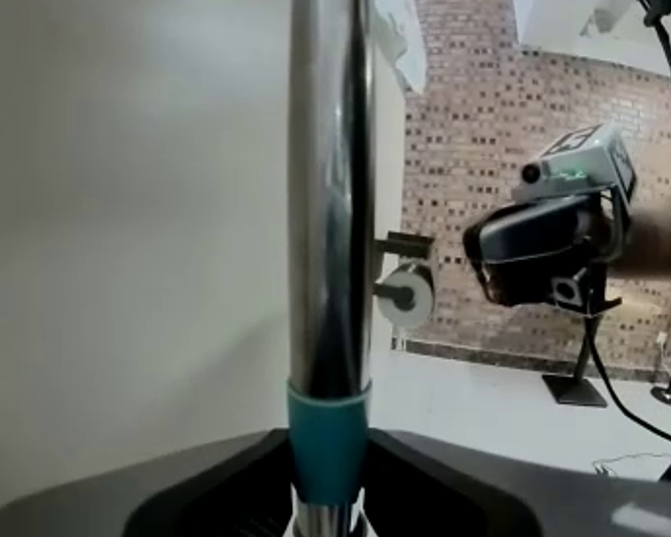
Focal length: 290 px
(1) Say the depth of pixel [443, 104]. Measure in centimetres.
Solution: 201.5 centimetres
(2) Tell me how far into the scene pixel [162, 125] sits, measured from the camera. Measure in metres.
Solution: 0.122 metres
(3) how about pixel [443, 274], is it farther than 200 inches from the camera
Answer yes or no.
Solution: No
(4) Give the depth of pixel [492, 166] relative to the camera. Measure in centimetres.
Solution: 197.9 centimetres
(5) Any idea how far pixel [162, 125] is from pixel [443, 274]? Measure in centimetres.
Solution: 228.4 centimetres
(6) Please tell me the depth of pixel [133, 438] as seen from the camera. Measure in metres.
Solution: 0.113 metres
